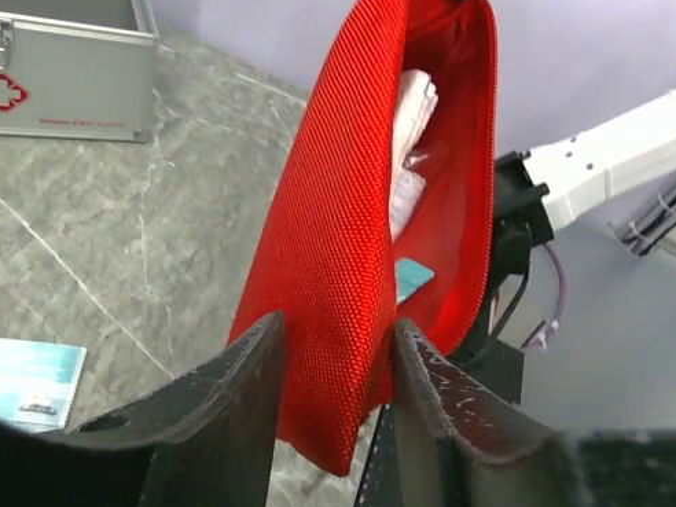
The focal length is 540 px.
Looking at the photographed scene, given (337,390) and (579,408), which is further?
(579,408)

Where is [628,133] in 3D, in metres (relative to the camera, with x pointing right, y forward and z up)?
(0.242, 0.436, 0.099)

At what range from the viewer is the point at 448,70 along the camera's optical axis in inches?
8.22

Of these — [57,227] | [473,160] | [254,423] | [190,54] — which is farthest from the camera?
[190,54]

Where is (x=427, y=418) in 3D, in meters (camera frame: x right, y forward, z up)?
(0.014, 0.080, -0.025)

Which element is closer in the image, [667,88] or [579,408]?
[579,408]

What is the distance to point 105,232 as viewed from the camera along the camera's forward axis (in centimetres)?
47.1

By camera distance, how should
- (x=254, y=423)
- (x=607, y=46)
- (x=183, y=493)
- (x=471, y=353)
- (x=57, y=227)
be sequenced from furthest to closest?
(x=607, y=46) > (x=471, y=353) > (x=57, y=227) > (x=254, y=423) > (x=183, y=493)

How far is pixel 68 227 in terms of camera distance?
0.462 meters

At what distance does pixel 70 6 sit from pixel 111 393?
433 millimetres

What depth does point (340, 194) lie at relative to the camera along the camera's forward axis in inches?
5.64

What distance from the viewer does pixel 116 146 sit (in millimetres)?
550

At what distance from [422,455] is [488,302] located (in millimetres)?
486

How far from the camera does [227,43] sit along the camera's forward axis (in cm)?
78.6

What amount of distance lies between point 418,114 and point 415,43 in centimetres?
2.5

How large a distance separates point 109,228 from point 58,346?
12.9cm

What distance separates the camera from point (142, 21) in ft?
1.673

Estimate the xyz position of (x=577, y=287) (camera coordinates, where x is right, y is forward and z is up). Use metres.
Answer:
(0.294, 0.645, -0.042)

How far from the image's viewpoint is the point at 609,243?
0.744 m

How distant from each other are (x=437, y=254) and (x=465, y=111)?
5.6 centimetres

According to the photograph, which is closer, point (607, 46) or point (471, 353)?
point (471, 353)

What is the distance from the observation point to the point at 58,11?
58.2 cm
